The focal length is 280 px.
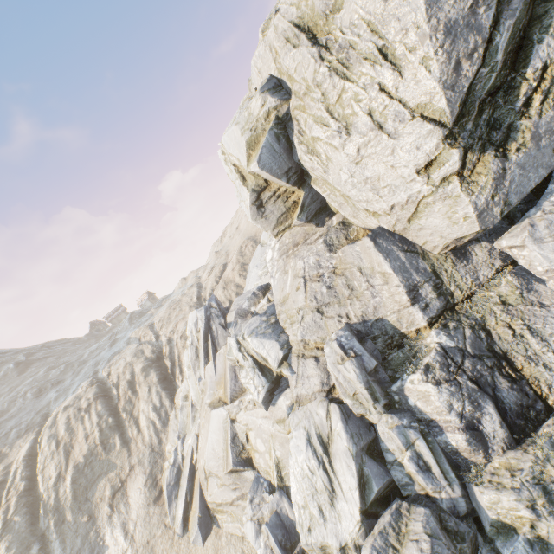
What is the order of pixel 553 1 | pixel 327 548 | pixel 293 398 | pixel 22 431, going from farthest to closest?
pixel 22 431, pixel 293 398, pixel 327 548, pixel 553 1

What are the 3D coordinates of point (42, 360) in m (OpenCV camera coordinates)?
(-60.97, 21.75, 72.12)

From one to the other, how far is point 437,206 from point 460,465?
1038cm

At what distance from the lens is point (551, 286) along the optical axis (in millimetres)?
10656

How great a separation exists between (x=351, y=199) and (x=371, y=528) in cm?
1447

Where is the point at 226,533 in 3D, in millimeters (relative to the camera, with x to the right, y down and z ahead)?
(-3211, 16273, 17562)

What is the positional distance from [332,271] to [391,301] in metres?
3.94

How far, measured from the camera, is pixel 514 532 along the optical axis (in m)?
8.62

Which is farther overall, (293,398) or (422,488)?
(293,398)

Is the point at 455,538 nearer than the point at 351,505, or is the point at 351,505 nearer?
the point at 455,538

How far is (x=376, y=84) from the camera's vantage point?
1107 centimetres

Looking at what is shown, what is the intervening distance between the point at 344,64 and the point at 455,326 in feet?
39.9

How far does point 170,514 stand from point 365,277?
22.7 metres

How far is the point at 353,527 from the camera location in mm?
11078

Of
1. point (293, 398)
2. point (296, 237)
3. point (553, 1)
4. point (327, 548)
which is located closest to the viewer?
point (553, 1)

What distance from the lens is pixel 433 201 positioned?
11.7m

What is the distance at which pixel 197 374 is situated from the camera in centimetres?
2464

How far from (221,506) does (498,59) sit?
87.7 ft

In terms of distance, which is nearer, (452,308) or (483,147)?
(483,147)

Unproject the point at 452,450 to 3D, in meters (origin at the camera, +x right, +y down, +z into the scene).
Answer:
(6.93, 6.86, 10.95)

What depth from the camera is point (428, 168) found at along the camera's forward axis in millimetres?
11109

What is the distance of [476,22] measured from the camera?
357 inches

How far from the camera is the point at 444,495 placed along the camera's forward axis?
34.2ft
